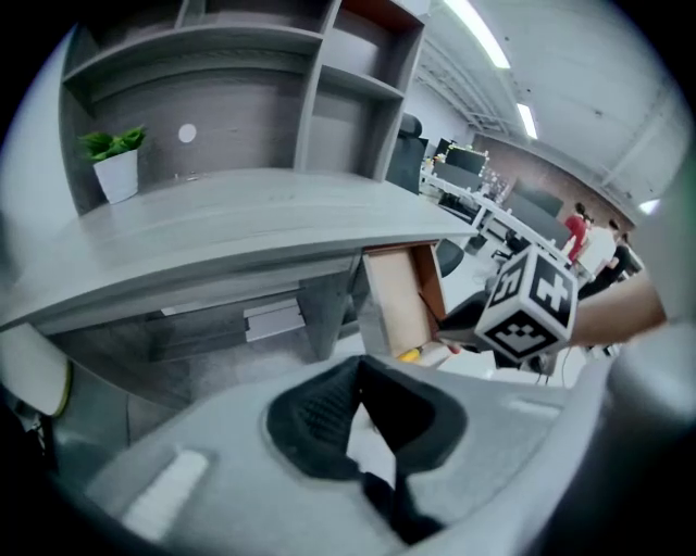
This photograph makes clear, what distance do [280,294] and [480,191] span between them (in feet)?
8.206

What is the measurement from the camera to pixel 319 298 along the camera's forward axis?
1.463ft

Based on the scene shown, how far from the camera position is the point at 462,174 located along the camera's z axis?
1763 mm

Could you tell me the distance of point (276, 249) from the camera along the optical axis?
12.1 cm

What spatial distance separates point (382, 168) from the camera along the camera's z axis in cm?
46.3

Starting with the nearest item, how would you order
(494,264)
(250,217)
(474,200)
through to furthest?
(250,217), (474,200), (494,264)

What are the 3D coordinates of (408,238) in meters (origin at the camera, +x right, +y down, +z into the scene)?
(0.067, -0.047, 0.197)

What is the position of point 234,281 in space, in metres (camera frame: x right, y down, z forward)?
(-0.134, 0.007, 0.158)

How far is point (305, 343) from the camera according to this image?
758 millimetres

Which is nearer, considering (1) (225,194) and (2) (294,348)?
(1) (225,194)

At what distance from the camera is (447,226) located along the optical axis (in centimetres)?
27.0

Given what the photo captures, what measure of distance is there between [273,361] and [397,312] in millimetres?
648

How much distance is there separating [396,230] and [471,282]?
1.766 meters

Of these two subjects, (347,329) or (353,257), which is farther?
(347,329)

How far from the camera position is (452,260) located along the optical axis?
0.799m

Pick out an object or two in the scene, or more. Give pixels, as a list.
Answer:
- white pot [114, 163]

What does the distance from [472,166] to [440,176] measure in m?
0.478

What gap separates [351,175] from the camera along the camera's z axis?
481 millimetres
